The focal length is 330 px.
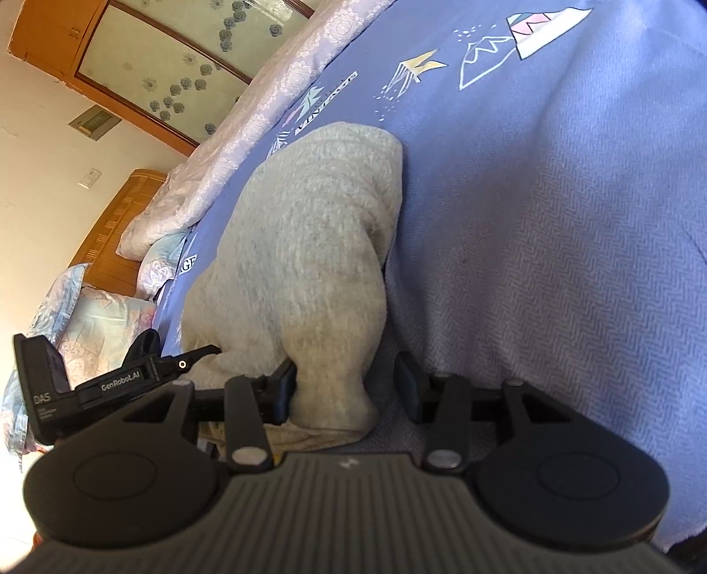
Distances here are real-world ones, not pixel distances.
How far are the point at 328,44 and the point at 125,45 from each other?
2048 mm

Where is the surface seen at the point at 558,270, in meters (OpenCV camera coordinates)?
(0.082, -0.004, 0.109)

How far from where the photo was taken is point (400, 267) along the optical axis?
181 mm

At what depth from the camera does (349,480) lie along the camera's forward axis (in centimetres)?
5.1

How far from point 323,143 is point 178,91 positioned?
245.3 centimetres

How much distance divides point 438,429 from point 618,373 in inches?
2.64

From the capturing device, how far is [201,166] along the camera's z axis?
4.330 feet

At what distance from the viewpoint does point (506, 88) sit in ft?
0.594

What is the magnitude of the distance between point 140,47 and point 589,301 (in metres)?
2.678

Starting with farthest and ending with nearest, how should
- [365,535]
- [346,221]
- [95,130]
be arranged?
[95,130] → [346,221] → [365,535]

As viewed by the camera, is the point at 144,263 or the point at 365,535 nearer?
the point at 365,535

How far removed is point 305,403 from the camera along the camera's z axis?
0.113 meters

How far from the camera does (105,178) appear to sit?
1.567 metres

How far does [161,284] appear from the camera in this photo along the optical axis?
1062mm

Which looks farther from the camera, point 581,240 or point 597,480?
point 581,240

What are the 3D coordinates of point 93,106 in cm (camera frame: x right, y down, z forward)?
(-193.6, -133.6, 165.7)

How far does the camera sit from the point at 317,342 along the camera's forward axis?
0.117m
